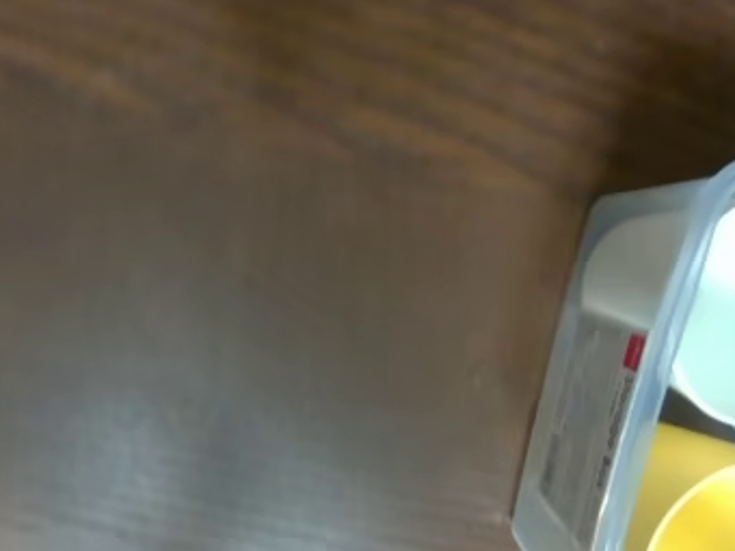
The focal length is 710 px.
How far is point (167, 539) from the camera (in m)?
0.312
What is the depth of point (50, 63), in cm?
26.0
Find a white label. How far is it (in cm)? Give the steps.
Pixel: (608, 351)
Opposite edges: (562, 519), (614, 325)
Size in the image = √((614 − 562)² + (519 − 325)²) = 201 px
Actual size ≈ 7.6 cm
Distance = focal length × actual size ÷ size in the image = 710 × 7.6 ÷ 201 = 26.8 cm
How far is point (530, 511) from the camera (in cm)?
30.5
